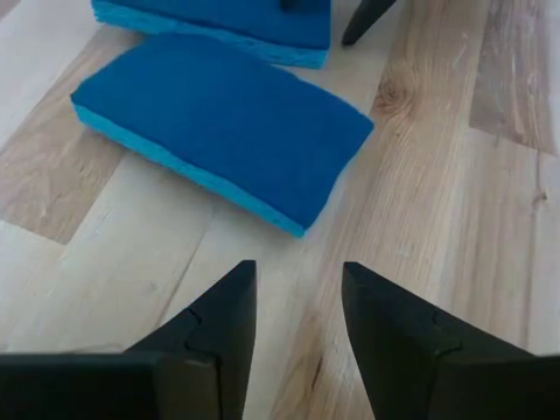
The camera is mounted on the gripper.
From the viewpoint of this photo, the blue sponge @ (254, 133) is 141 millimetres away.
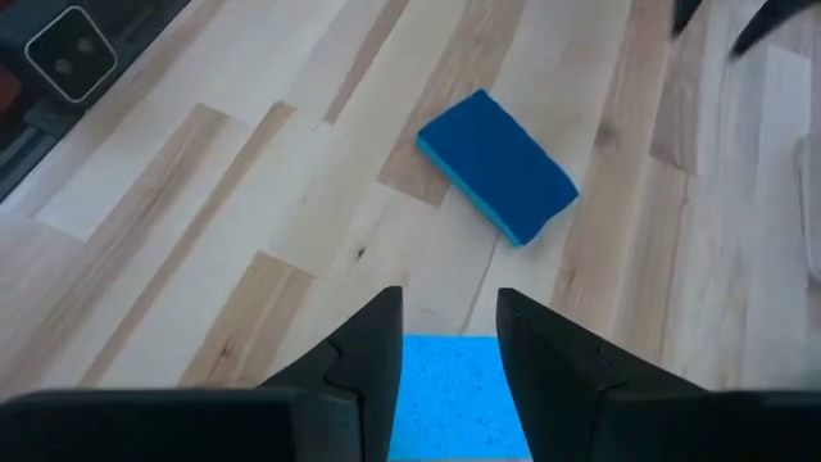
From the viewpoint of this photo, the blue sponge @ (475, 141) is 282 millimetres away.
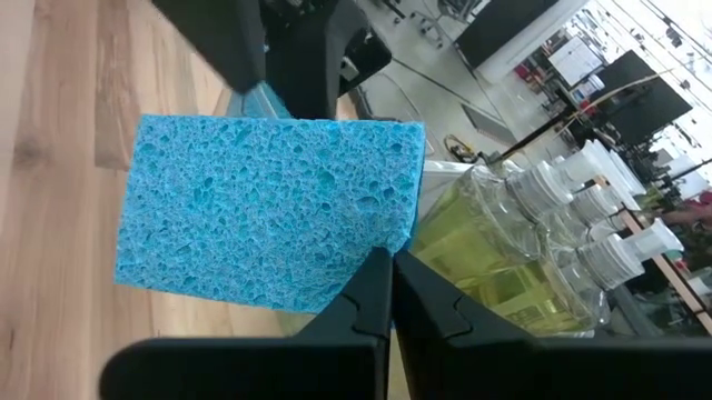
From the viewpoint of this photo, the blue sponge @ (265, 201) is 123 millimetres away.
